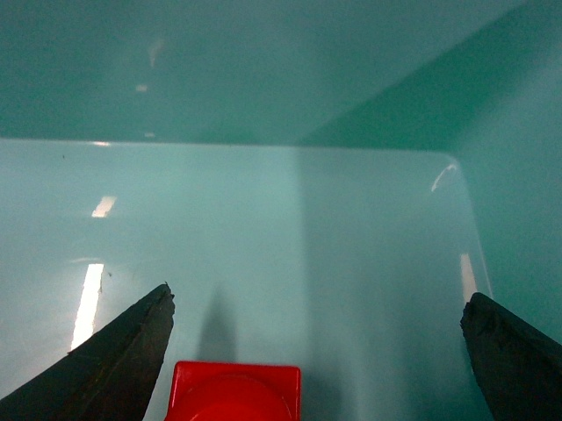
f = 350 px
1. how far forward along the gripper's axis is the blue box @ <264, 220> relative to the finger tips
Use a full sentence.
Counting only the direction the gripper points, the blue box @ <264, 220> is ahead of the jaw tips by 1.7 inches.
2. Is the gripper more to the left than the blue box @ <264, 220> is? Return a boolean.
false
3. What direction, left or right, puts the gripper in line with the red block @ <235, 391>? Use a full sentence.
The side of the gripper that the red block @ <235, 391> is on is the left.
